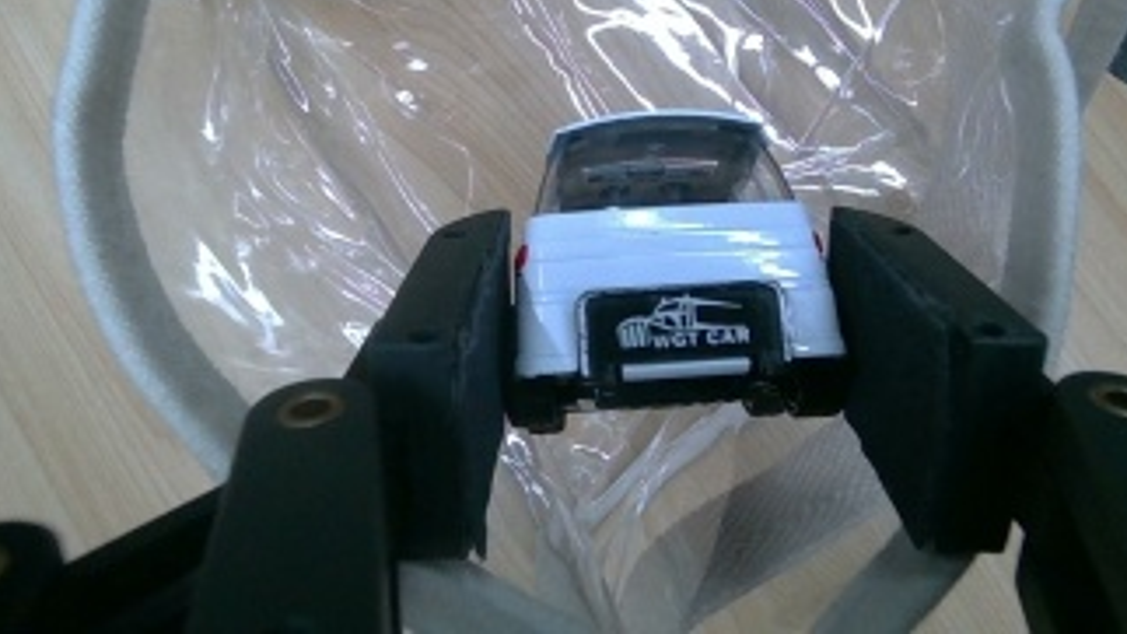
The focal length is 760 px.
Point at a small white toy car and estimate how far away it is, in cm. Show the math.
Position in the image: (670, 267)
Edges: (514, 278), (821, 258)
Span in pixels = √((821 − 514)² + (278 − 258)²) = 308 px
True span ≈ 3.8 cm
Distance = focal length × true span ÷ span in pixels = 760 × 3.8 ÷ 308 = 9.4 cm
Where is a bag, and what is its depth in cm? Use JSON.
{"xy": [386, 75], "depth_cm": 28.3}
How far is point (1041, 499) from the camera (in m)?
0.07
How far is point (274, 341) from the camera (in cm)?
26.5
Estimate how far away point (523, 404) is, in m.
0.09
